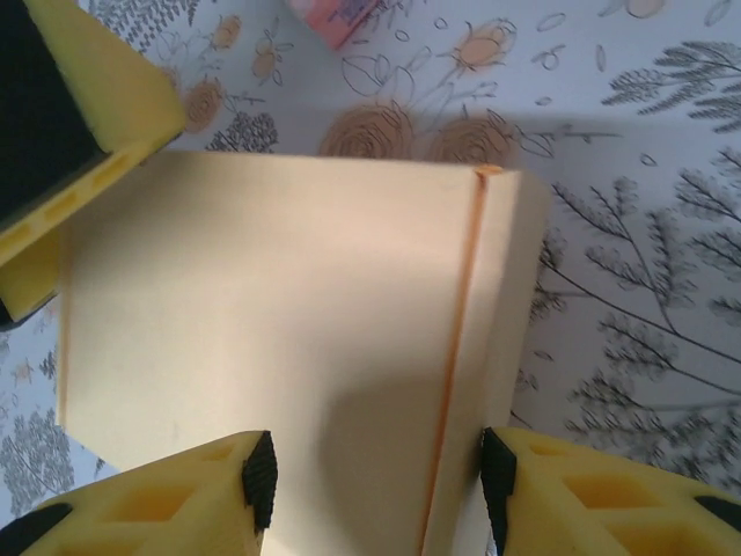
Measured at the fingertips, my distance to the pink packet is 156 mm.
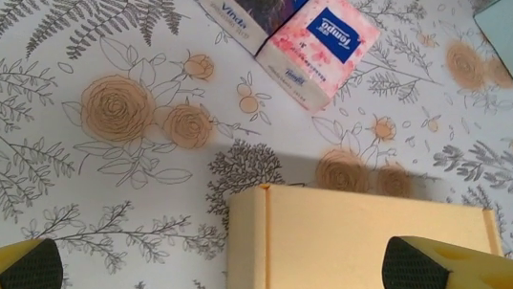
Measured at the fingertips, my distance to the cream rectangular paper box at pixel column 309, row 247 is 94 mm.
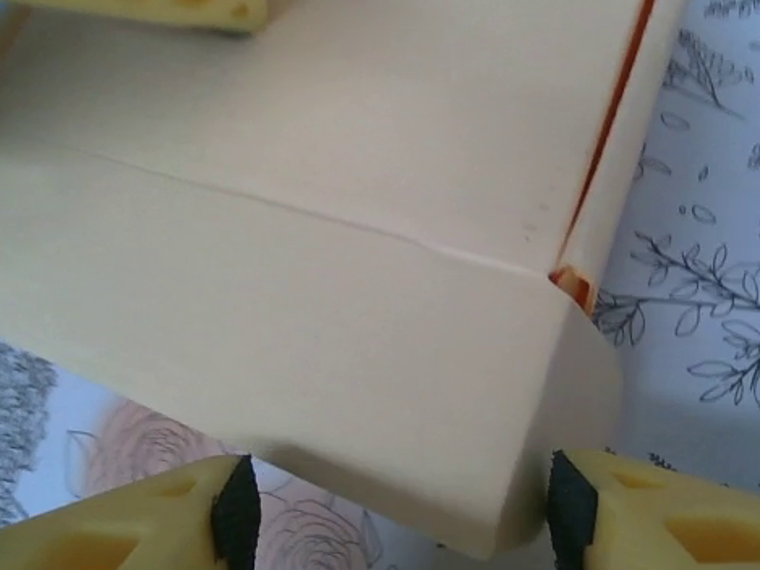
Measured at the fingertips, my distance to the box at pixel column 318, row 237 is 41 mm.
